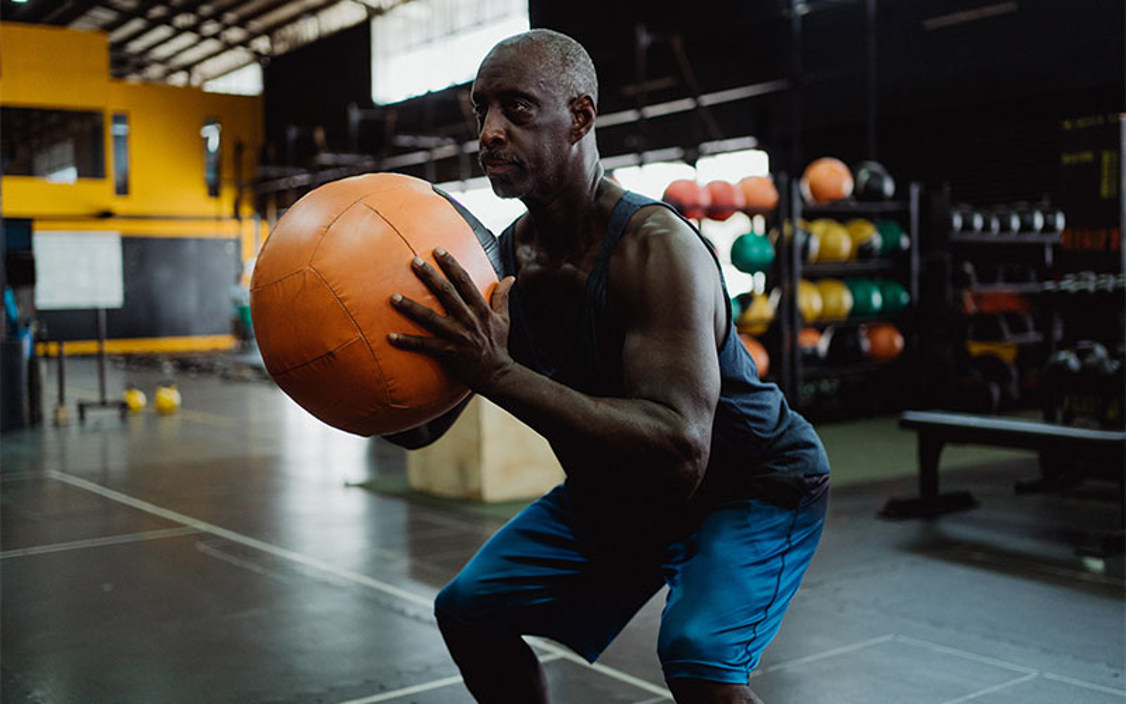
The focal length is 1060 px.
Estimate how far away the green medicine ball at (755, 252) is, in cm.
754.7
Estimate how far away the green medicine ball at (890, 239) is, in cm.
831.2
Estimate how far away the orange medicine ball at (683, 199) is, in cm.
741.0
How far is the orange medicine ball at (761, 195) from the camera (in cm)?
768.4
